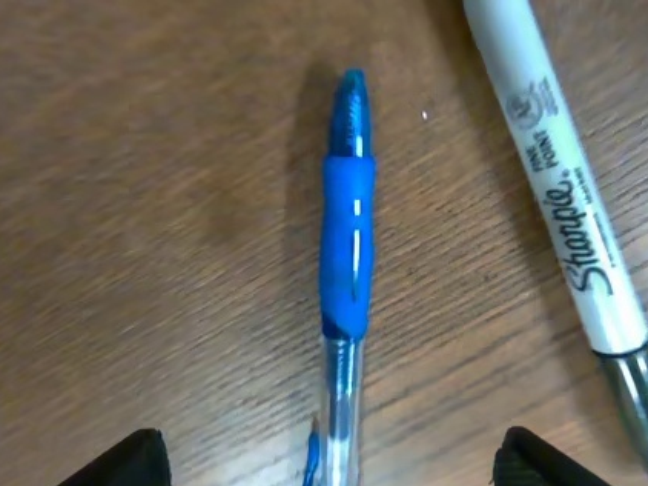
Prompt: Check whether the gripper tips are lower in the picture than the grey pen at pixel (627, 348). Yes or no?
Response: Yes.

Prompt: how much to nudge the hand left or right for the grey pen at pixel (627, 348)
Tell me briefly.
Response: Maybe 0.064 metres right.

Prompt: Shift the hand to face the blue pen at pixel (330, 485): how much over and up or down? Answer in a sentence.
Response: That's 0.002 metres left and 0.035 metres down.

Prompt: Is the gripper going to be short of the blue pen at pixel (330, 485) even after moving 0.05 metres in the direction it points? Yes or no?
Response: no

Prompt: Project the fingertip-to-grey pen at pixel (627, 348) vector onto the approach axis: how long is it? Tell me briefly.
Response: 0.021 metres forward.

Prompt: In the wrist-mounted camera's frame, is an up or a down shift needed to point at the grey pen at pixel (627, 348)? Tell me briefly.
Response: In the picture, up.

